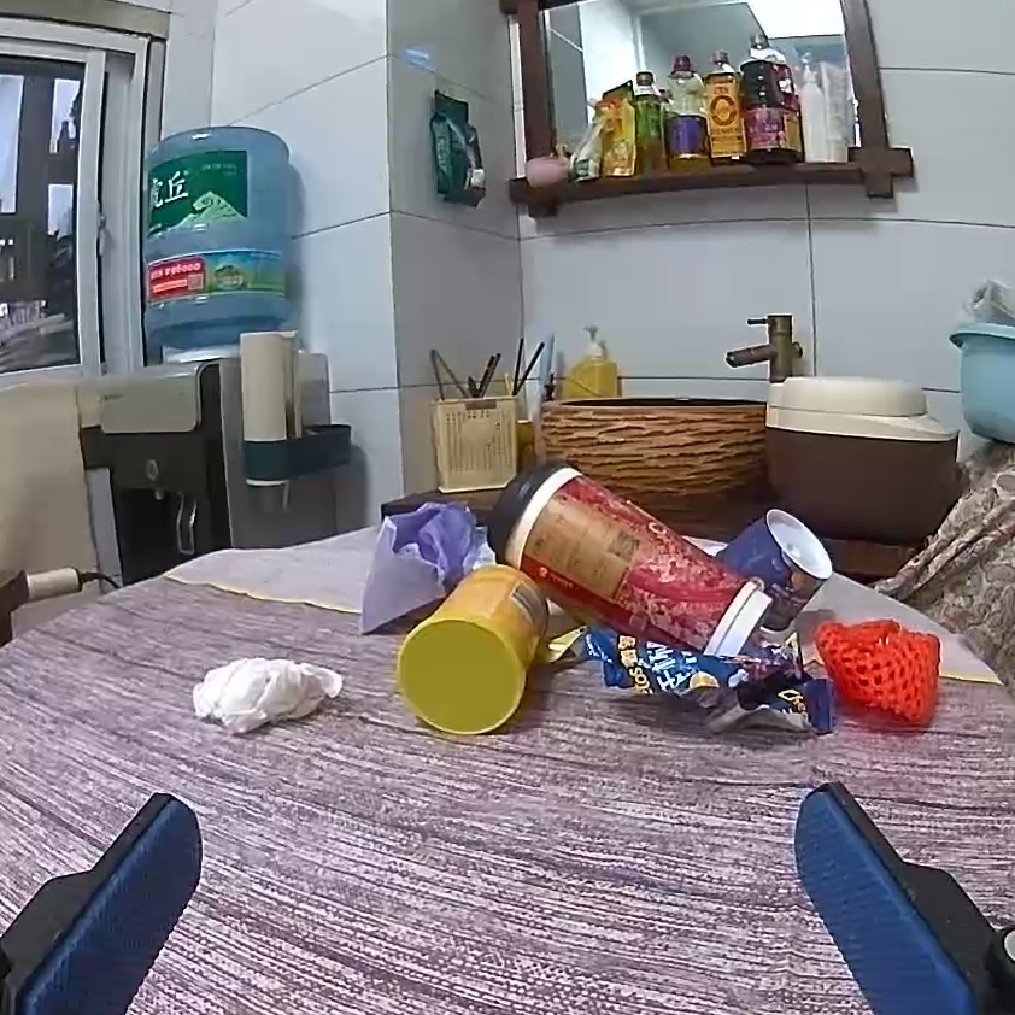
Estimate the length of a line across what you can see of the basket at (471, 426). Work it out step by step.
Physical size ~ 13.8 cm
Opposite edges: (433, 446), (517, 442)
Size in pixels = sqrt((517 - 433)**2 + (446 - 442)**2) = 84 px
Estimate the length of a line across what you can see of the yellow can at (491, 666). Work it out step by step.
Physical size ~ 6.4 cm
Opposite edges: (436, 611), (522, 697)
Size in pixels = sqrt((522 - 436)**2 + (697 - 611)**2) = 122 px
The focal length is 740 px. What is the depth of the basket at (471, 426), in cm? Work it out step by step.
Depth = focal length * physical size / size in pixels = 740 * 13.8 / 84 = 121.6 cm
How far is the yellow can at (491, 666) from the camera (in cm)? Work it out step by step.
Depth = focal length * physical size / size in pixels = 740 * 6.4 / 122 = 38.8 cm
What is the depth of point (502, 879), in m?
0.283
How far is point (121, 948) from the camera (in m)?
0.079
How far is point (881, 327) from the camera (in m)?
1.089
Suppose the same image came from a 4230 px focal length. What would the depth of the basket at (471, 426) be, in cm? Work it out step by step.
Depth = focal length * physical size / size in pixels = 4230 * 13.8 / 84 = 694.9 cm
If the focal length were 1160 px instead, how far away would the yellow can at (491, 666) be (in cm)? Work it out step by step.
Depth = focal length * physical size / size in pixels = 1160 * 6.4 / 122 = 60.9 cm
